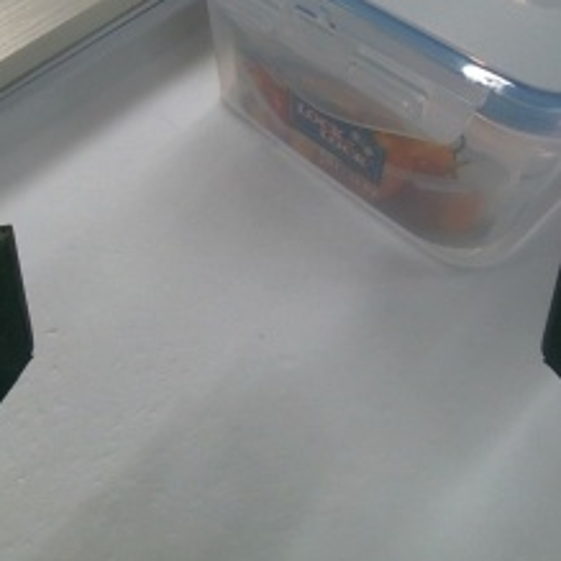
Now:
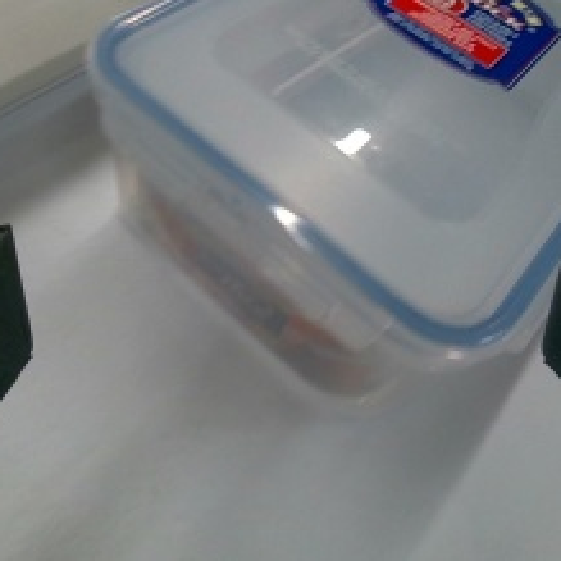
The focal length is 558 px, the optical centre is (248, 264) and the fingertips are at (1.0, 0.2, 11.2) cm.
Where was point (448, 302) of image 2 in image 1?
[559, 78]
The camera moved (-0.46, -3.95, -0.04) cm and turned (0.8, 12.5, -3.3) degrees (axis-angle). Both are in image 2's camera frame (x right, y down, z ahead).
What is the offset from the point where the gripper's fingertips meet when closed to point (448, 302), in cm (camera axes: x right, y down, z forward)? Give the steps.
Same point in image 1: (559, 78)
Lens distortion: small
With the camera's turn undone = (559, 78) rotated by (-0.8, -12.5, 3.3) degrees = (423, 116)
Parallax in y = 116 − 302 = -186 px
Pixels from centre = 116 − 264 = -148 px
Depth = (focal length × move down − pixels from centre × move ahead) ÷ parallax = (558 × (-3.95) − (-148) × (-0.04)) ÷ (-186) = (-2204.1 − 5.92) ÷ (-186) = -2210.02 ÷ (-186) = 11.9 cm
Right of the camera = (x − centre x) × depth ÷ focal length = (448 − 248) × 11.9 ÷ 558 = 4.3 cm
Down from the camera = (y − centre y) × depth ÷ focal length = (302 − 264) × 11.9 ÷ 558 = 0.8 cm
From the fingertips = (right, down, depth) − fingertips = (4.3, 0.8, 11.9) − (1.0, 0.2, 11.2) = (3.3, 0.6, 0.7) cm
Is that point where the fingertips would close? maybe
